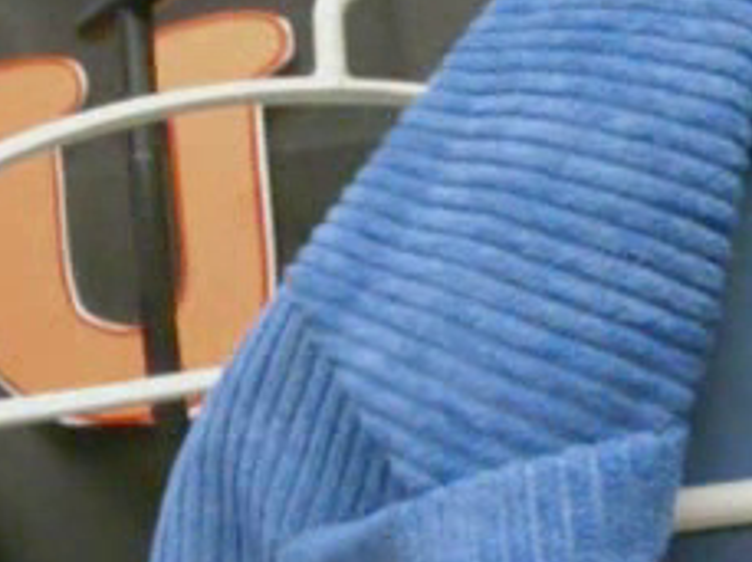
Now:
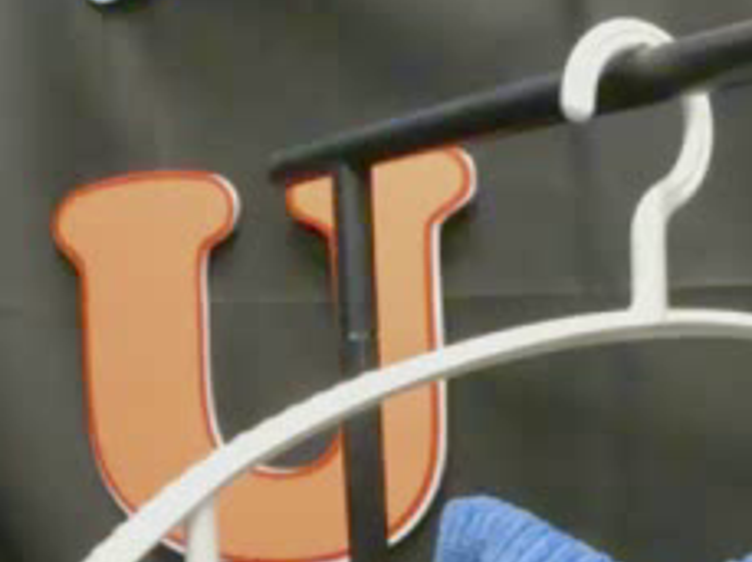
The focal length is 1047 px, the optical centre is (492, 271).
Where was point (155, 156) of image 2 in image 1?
[14, 49]
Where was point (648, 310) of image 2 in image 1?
[328, 78]
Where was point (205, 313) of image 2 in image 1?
[60, 187]
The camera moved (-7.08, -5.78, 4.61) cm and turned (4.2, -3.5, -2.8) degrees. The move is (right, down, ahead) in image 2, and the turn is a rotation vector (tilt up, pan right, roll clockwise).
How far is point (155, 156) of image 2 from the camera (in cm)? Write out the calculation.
In image 1: (14, 49)
Lens distortion: too large to triangulate
Estimated depth ≈ 68.7 cm
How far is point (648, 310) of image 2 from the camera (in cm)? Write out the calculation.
In image 1: (328, 78)
Lens distortion: too large to triangulate
Estimated depth ≈ 27.6 cm
